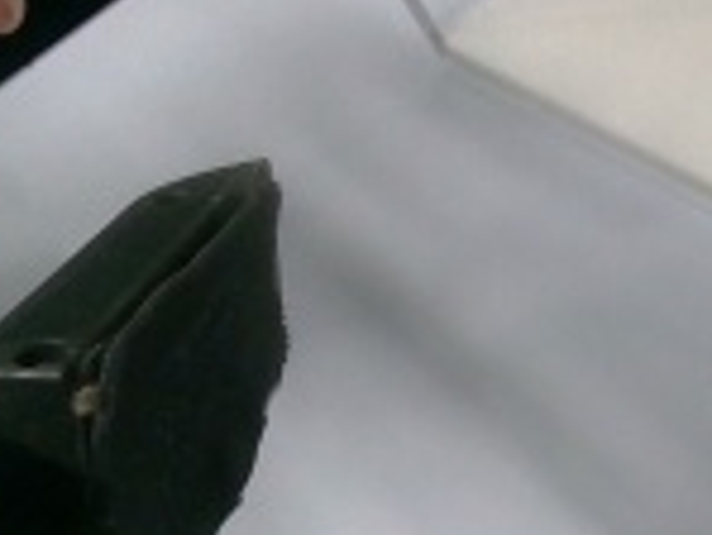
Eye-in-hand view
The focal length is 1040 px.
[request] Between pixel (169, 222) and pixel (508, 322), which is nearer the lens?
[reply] pixel (169, 222)
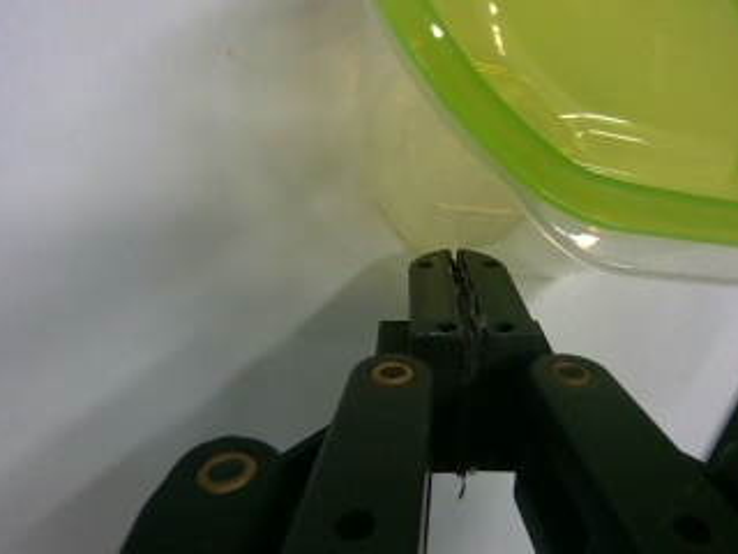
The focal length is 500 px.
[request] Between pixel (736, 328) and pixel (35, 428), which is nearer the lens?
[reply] pixel (35, 428)
